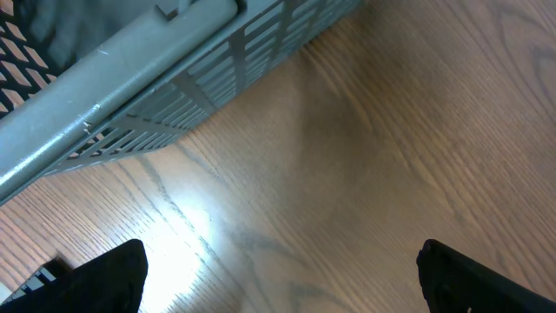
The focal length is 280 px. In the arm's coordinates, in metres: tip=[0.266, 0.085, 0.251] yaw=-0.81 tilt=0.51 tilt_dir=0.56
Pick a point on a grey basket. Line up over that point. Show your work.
Grey basket: at (148, 79)
Going straight down, the gripper lands at: (255, 192)
Error right in the picture ≈ -0.050 m
Error up in the picture ≈ 0.065 m
Picture right, in the arm's axes = (cos(yaw), sin(yaw)) = (cos(-0.81), sin(-0.81)) = (0.689, -0.724)
Picture up, in the arm's axes = (-sin(yaw), cos(yaw)) = (0.724, 0.689)
Move = error right · picture right + error up · picture up = -0.050 · (0.689, -0.724) + 0.065 · (0.724, 0.689) = (0.013, 0.081) m
New position = tip + move = (0.266, 0.085) + (0.013, 0.081) = (0.279, 0.166) m
Length of the move = √(0.013² + 0.081²) = 0.082 m
Already lined up (within 0.02 m)? 0.082 ≥ 0.02, so no
